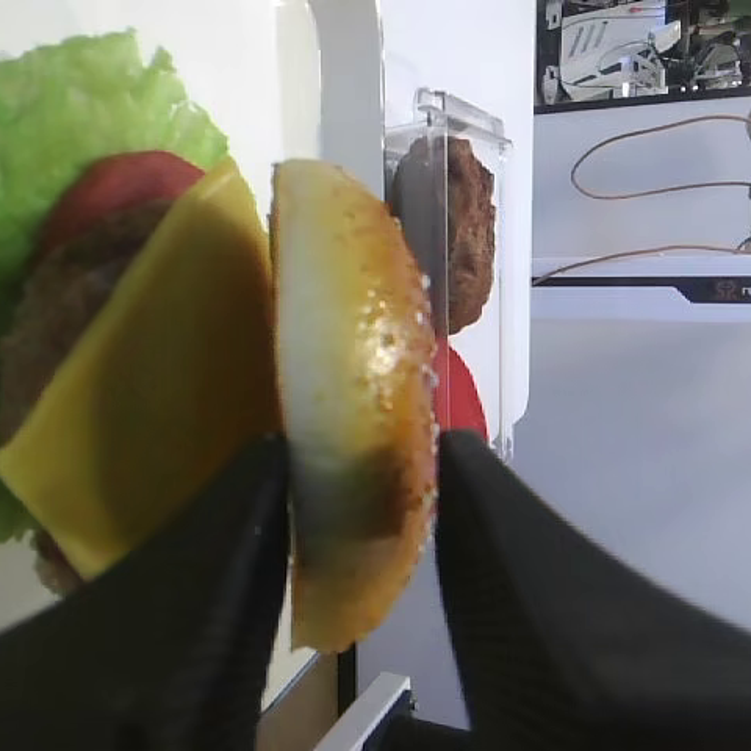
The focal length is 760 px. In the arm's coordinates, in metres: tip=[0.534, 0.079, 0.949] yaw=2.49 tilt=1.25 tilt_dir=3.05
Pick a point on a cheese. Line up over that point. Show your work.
Cheese: pixel (154, 377)
Where the gripper would land: (24, 510)
Offset right in the picture ≈ -0.004 m
Offset up in the picture ≈ 0.023 m
Picture right, in the arm's axes = (cos(yaw), sin(yaw)) = (cos(2.49), sin(2.49)) = (-0.795, 0.606)
Picture up, in the arm's axes = (-sin(yaw), cos(yaw)) = (-0.606, -0.795)
Move = offset right · picture right + offset up · picture up = -0.004 · (-0.795, 0.606) + 0.023 · (-0.606, -0.795) = (-0.011, -0.021) m
Goal = tip + move = (0.534, 0.079) + (-0.011, -0.021) = (0.523, 0.058) m
Length of the move = √((-0.011)² + (-0.021)²) = 0.024 m
Lined up to begin with (within 0.02 m)? 0.024 ≥ 0.02, so no
